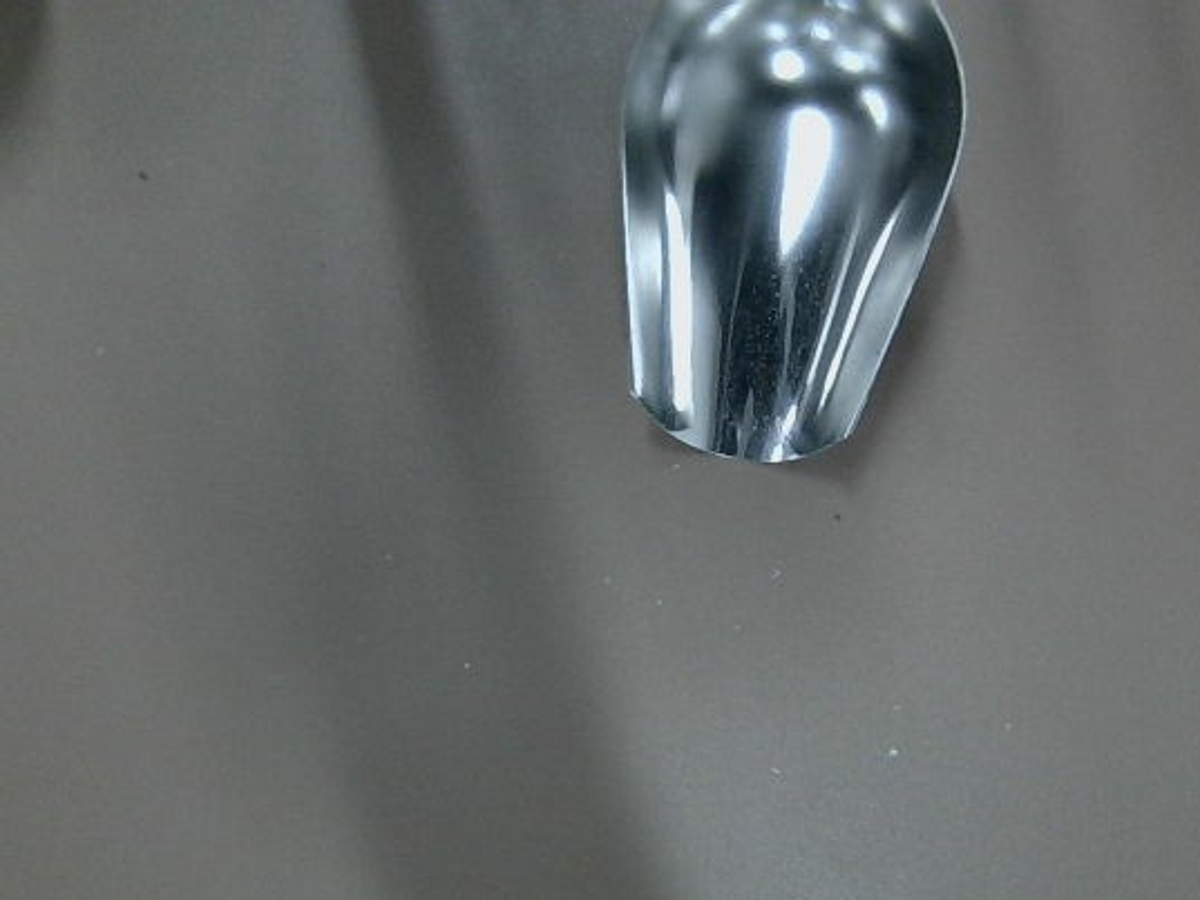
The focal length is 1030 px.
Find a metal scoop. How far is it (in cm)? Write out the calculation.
Pixel: (792, 123)
Edge pixels: (626, 231), (932, 231)
Size in the image = 932 - 626 = 306 px
Real size ≈ 9.0 cm
Distance = focal length * real size / size in the image = 1030 * 9.0 / 306 = 30.3 cm
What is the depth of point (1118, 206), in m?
0.33
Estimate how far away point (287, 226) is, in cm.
33.3
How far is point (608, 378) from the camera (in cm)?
33.4
